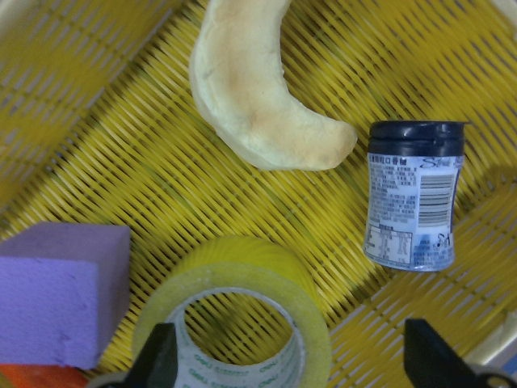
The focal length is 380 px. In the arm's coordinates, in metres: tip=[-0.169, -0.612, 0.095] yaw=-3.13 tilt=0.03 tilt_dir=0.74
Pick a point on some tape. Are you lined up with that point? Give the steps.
Tape: pixel (248, 266)
Going straight down, the gripper lands at: (285, 297)
Offset right in the picture ~ -0.019 m
Offset up in the picture ~ 0.017 m
Picture right, in the arm's axes = (cos(yaw), sin(yaw)) = (cos(-3.13), sin(-3.13)) = (-1.000, -0.012)
Picture up, in the arm's axes = (-sin(yaw), cos(yaw)) = (0.012, -1.000)
Move = offset right * picture right + offset up * picture up = -0.019 * (-1.000, -0.012) + 0.017 * (0.012, -1.000) = (0.019, -0.017) m
Goal = tip + move = (-0.169, -0.612) + (0.019, -0.017) = (-0.150, -0.629) m
Length of the move = sqrt(0.019**2 + (-0.017)**2) = 0.025 m
Lined up (within 0.02 m)? 0.025 >= 0.02, so no
